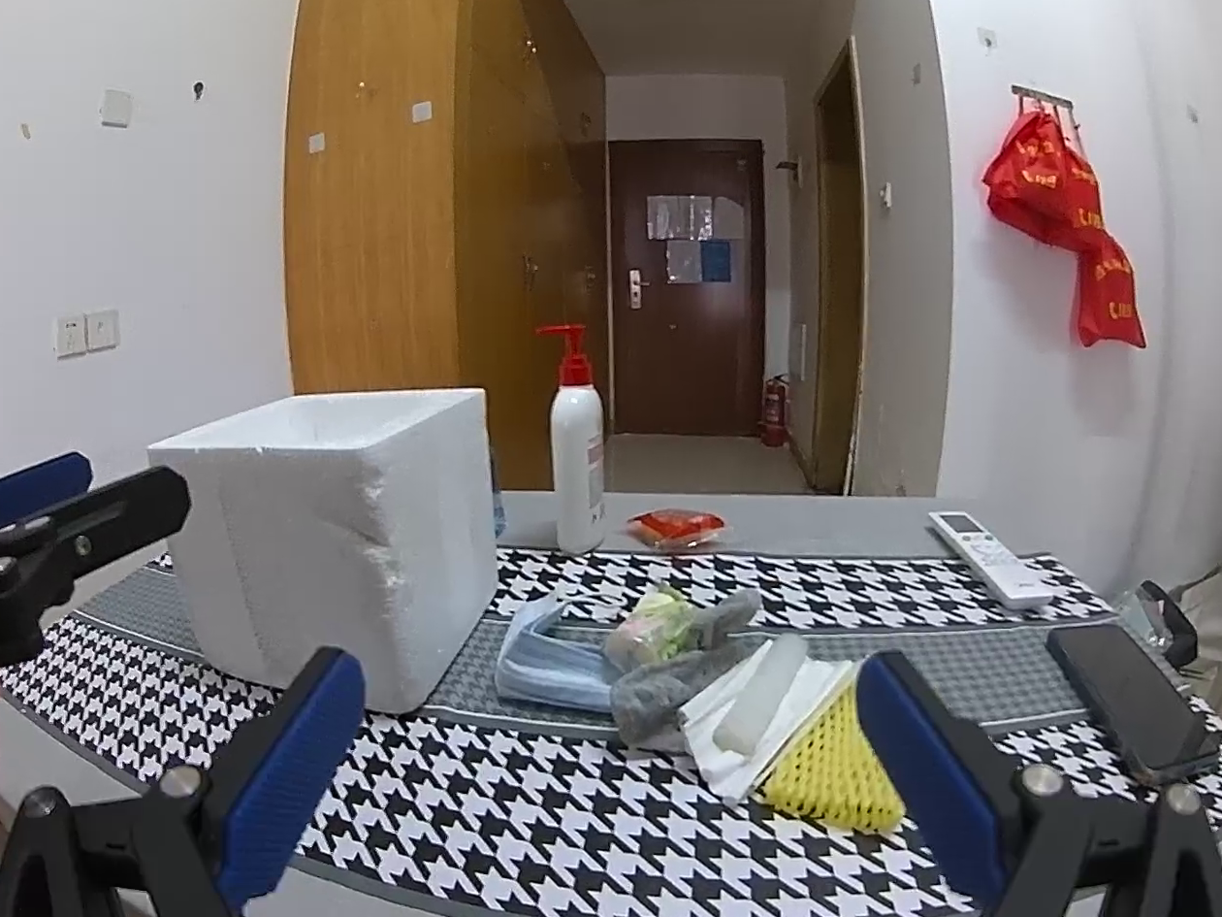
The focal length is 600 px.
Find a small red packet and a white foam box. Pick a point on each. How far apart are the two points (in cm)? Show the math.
Small red packet: pixel (664, 528), depth ≈ 53.2 cm
White foam box: pixel (341, 519), depth ≈ 27.5 cm
Gap across the image ≈ 18.4 cm
Depth gap = 53.2 - 27.5 = 25.7 cm
Distance = √(gap across the image² + depth gap²) = √(18.4² + 25.7²) = 31.6 cm
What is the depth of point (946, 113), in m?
1.065
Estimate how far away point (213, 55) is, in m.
1.018
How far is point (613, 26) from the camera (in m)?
2.613
